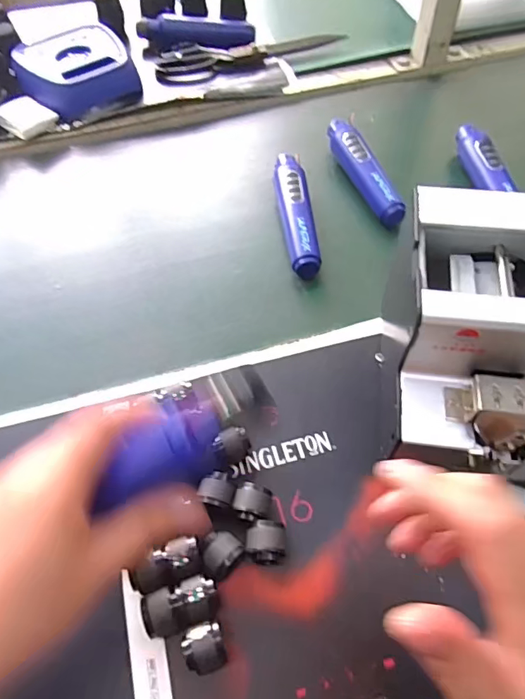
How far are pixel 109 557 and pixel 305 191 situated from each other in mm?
431

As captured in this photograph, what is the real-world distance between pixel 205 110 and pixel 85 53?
19.4 cm

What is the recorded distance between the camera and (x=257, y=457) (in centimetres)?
40.8

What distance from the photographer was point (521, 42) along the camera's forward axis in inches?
29.11

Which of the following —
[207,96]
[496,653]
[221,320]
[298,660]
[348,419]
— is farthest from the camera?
[207,96]

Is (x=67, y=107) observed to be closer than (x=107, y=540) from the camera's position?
No

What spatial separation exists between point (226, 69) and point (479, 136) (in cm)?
38.5

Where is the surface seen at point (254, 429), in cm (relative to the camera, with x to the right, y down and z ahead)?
(-0.7, 6.9, 41.8)

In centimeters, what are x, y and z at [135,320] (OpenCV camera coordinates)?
(-13.2, -3.0, 50.5)

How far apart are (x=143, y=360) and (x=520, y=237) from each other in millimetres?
351

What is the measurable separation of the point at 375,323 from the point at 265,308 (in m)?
0.116

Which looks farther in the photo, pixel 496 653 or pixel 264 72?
pixel 264 72

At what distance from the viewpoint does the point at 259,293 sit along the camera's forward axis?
0.522 m

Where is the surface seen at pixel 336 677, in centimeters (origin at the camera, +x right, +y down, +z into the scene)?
(5.0, 22.0, 32.6)

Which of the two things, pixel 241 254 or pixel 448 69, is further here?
pixel 448 69

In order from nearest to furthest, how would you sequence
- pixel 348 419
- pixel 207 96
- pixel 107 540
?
pixel 107 540 < pixel 348 419 < pixel 207 96

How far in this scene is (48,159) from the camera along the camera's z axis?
0.671 metres

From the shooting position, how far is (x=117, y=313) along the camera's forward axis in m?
0.508

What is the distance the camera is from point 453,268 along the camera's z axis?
1.134ft

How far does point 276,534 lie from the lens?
13.95 inches

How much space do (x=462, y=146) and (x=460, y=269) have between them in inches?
12.53

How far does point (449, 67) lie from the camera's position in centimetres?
72.0

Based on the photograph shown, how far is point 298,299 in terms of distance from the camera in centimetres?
51.5
